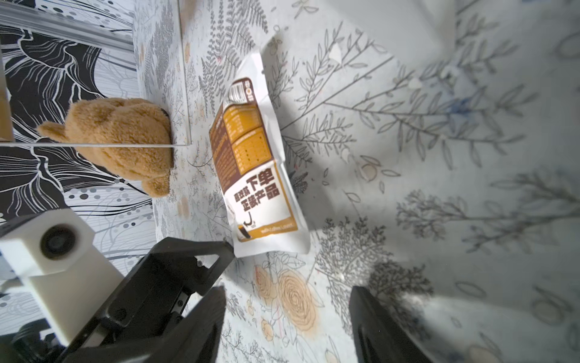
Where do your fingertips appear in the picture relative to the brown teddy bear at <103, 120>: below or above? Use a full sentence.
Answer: The fingertips appear below the brown teddy bear at <103, 120> in the picture.
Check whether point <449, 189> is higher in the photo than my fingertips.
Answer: Yes.
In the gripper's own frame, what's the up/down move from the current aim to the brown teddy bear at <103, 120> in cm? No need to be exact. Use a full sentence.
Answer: Relative to where the jaws point in the wrist view, the brown teddy bear at <103, 120> is 3 centimetres up.
